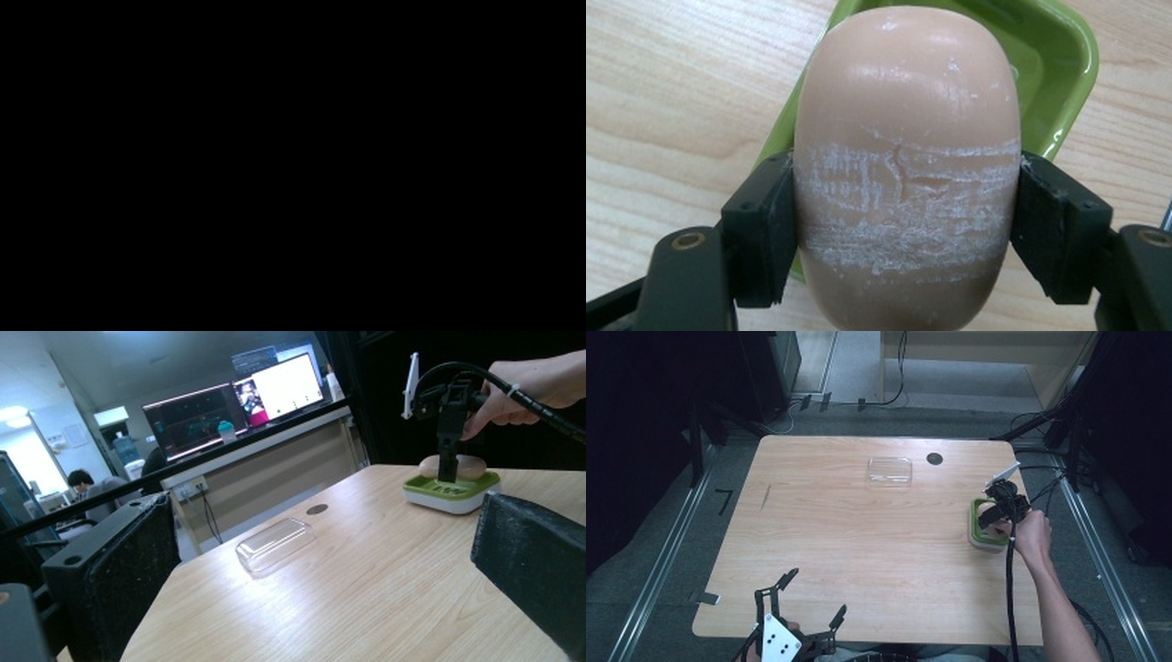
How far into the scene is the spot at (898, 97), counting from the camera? about 2.7 in
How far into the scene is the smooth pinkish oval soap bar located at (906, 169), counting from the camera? about 2.8 in
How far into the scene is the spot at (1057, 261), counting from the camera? about 2.8 in
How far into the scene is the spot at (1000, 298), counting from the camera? about 6.4 in
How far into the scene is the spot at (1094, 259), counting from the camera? about 2.7 in
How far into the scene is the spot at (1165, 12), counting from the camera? about 6.0 in
